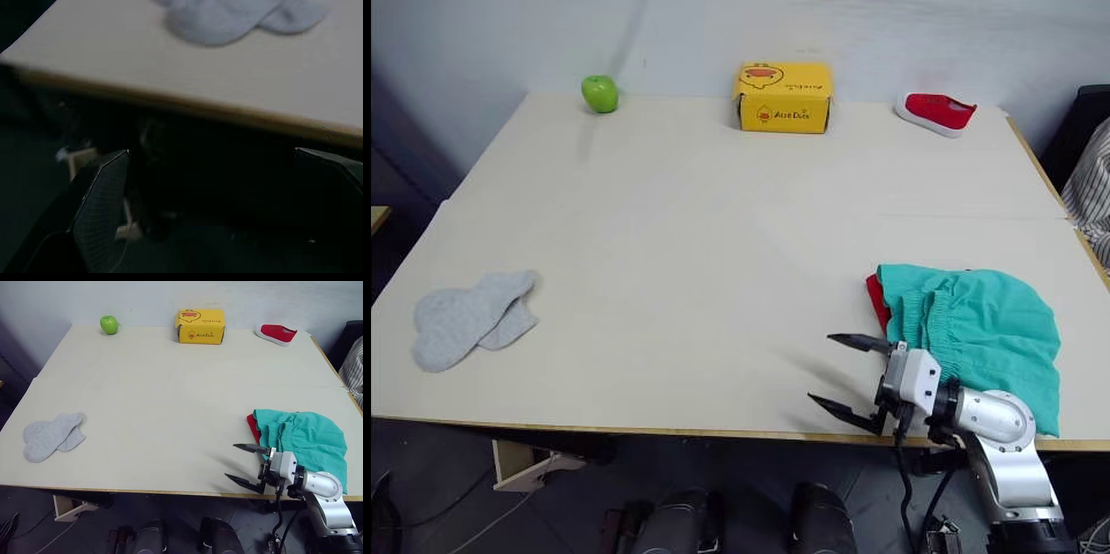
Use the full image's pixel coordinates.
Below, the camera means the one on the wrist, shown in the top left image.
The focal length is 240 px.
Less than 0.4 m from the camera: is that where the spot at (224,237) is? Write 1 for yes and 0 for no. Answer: 0
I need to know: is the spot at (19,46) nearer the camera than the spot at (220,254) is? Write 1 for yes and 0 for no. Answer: 1
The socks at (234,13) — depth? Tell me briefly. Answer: 0.246 m.
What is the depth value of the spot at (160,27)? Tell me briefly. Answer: The depth is 0.250 m.
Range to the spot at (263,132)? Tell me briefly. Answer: Around 0.199 m.
